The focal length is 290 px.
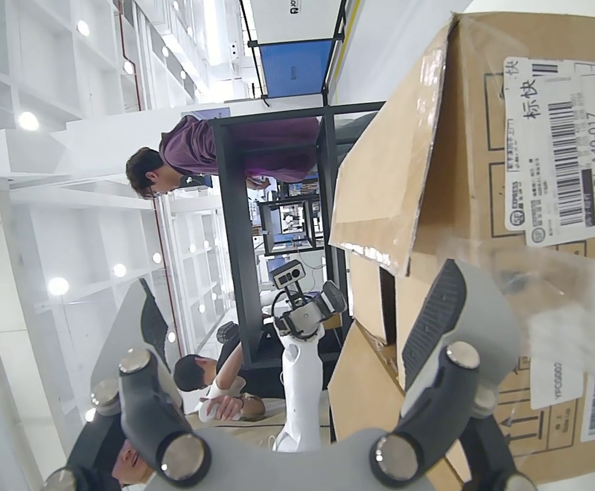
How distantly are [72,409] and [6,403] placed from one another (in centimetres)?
76.1

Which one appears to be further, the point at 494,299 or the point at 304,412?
the point at 304,412

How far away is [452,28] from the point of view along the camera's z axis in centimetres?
12.7

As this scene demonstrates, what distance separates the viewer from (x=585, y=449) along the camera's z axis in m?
0.13

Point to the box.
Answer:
(466, 144)

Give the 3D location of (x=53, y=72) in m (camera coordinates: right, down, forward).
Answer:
(-3.004, -2.123, 3.378)

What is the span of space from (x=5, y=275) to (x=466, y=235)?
3998 mm

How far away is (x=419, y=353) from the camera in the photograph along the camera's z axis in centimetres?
8.6

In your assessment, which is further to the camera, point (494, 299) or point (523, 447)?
point (523, 447)

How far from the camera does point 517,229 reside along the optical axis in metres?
0.13

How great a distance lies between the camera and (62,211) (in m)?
3.59

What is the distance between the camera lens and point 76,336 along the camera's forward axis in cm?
364.3

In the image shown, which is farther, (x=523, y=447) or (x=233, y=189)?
(x=233, y=189)

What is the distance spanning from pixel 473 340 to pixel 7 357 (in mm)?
4324

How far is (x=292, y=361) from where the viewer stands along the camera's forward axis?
619 millimetres

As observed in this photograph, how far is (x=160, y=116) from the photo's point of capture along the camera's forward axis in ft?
10.41

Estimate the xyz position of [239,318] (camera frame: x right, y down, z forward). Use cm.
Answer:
(-17.9, 22.8, 85.4)

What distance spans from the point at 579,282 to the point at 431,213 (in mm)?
75
